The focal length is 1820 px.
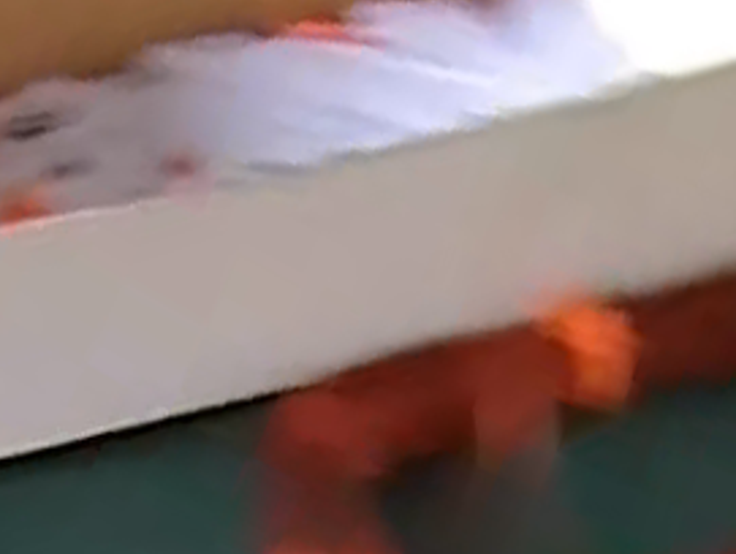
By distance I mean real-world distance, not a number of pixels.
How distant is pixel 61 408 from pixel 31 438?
0.013 metres

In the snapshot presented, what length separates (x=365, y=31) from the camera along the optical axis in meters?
0.606

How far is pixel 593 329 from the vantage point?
492 millimetres

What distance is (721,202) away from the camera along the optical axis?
48.6 centimetres

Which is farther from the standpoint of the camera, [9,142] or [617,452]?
[9,142]

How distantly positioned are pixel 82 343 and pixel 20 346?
0.052 feet

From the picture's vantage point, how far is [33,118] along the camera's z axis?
0.597m

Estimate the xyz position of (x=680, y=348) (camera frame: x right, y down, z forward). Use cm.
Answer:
(8.4, 1.9, 48.6)

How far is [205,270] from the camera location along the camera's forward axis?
18.57 inches

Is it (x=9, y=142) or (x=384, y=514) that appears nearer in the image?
(x=384, y=514)

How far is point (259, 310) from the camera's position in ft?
1.580

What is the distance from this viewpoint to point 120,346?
47.6cm

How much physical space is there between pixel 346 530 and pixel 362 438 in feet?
0.098

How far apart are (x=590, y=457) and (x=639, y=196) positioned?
0.229 ft

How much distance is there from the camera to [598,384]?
48.3cm

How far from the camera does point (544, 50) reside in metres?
0.589

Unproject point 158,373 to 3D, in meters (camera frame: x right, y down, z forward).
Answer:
(-0.056, 0.026, 0.486)

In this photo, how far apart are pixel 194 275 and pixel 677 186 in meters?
0.129

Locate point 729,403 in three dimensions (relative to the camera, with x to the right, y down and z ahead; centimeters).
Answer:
(9.4, 3.3, 47.4)

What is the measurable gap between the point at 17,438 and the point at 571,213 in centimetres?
15.9
